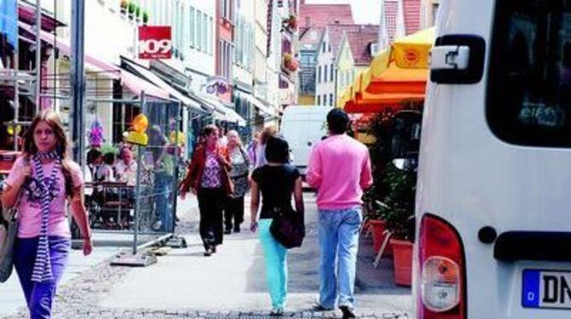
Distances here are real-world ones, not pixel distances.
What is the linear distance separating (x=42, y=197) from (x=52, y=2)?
16.8 meters

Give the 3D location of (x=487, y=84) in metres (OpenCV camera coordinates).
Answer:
(0.73, -0.27, 4.39)

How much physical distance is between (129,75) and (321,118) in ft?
24.8

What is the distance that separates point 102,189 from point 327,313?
6957 mm

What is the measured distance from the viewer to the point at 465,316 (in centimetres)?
442

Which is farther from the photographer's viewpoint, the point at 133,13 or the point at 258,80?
the point at 258,80

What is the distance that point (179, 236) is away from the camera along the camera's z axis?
17.2 metres

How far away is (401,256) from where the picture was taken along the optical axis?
479 inches

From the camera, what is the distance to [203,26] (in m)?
49.8

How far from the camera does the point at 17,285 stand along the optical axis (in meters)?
11.8

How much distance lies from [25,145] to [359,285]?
17.9 ft

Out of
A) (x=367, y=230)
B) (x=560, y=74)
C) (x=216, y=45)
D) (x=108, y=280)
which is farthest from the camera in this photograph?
(x=216, y=45)

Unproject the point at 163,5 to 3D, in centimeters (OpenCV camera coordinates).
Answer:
(-393, -494, 3884)

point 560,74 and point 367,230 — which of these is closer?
point 560,74

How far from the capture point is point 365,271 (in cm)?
1358

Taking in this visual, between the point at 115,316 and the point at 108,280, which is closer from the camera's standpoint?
the point at 115,316

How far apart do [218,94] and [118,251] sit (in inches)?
1317

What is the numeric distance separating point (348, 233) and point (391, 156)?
612cm

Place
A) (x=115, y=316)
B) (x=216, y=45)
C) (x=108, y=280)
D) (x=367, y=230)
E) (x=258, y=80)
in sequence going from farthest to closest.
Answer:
(x=258, y=80), (x=216, y=45), (x=367, y=230), (x=108, y=280), (x=115, y=316)

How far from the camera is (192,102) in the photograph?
3641 centimetres

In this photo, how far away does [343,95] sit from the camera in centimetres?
2611

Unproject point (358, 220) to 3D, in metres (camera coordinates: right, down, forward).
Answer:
(0.61, 0.51, 10.19)

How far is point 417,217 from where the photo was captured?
4.79 meters
